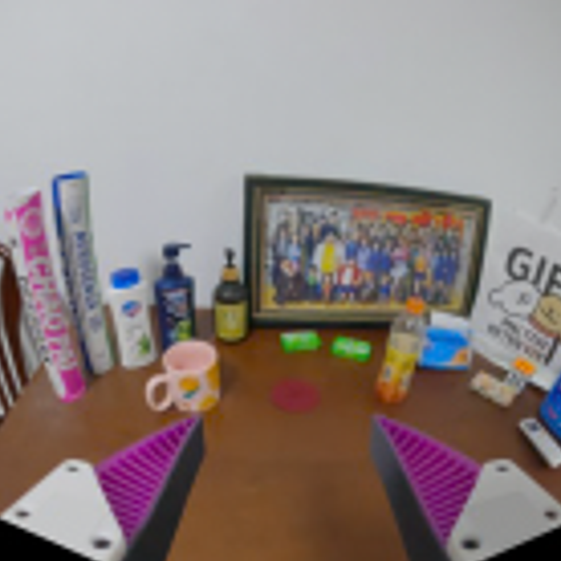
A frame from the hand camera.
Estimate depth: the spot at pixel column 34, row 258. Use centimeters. 45.4
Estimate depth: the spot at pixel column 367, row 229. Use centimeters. 81.6
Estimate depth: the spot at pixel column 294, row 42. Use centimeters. 68.9
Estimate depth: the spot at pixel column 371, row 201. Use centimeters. 80.0
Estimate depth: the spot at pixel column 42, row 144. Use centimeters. 73.2
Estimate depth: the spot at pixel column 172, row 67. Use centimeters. 69.3
